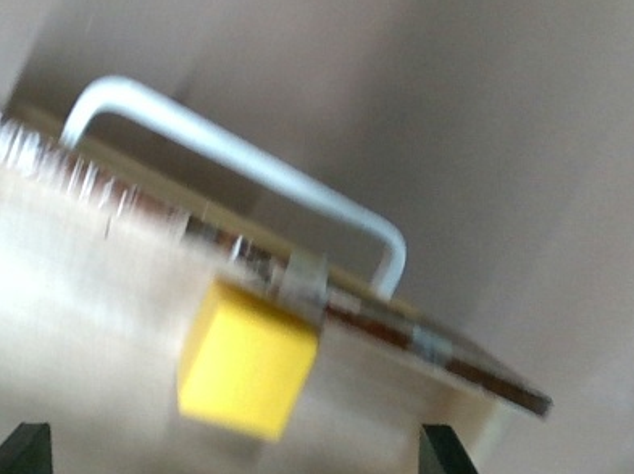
tool tip to the white handle along axis: 5 inches
the white handle in-plane fingertip correction: left by 2 inches / up by 4 inches
